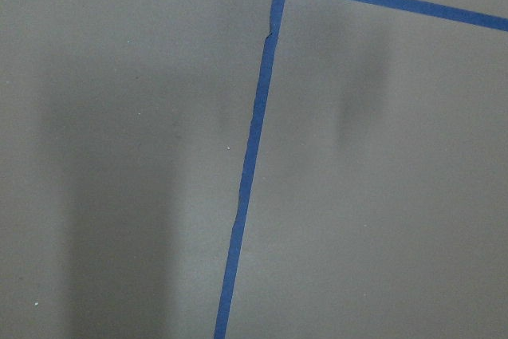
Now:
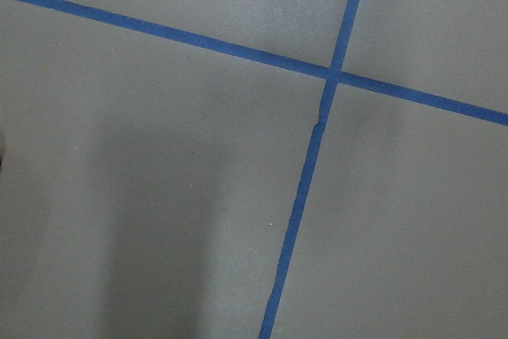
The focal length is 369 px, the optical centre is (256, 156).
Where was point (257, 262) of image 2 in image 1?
[218, 188]
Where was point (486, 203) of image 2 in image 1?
[450, 107]
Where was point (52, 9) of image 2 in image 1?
out of view
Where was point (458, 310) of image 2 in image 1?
[425, 219]
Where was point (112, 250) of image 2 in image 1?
[63, 188]
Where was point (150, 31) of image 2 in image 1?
out of view
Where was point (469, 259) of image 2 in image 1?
[434, 167]
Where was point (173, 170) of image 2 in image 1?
[119, 98]
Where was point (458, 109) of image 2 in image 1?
[417, 9]
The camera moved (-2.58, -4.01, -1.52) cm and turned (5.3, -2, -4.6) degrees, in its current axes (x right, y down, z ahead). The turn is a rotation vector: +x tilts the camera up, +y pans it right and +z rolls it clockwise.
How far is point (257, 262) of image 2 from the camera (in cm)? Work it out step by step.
In image 1: (218, 188)
Lens distortion: small
Without the rotation = (218, 188) rotated by (-5.3, 2, 4.6) degrees = (227, 220)
Disparity in y = 220 - 262 = -42 px
Pixels from centre = 220 - 156 = 64 px
Depth = (focal length * move down - pixels from centre * move ahead) / disparity = (369 * (-4.01) - 64 * (-1.52)) / (-42) = (-1479.69 - (-97.28)) / (-42) = -1382.41 / (-42) = 32.9 cm
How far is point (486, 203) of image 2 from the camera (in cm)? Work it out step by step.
In image 1: (450, 107)
Lens distortion: small
Without the rotation = (450, 107) rotated by (-5.3, 2, 4.6) degrees = (468, 157)
Disparity in y = 157 - 203 = -46 px
Pixels from centre = 157 - 156 = 1 px
Depth = (focal length * move down - pixels from centre * move ahead) / disparity = (369 * (-4.01) - 1 * (-1.52)) / (-46) = (-1479.69 - (-1.52)) / (-46) = -1478.17 / (-46) = 32.1 cm
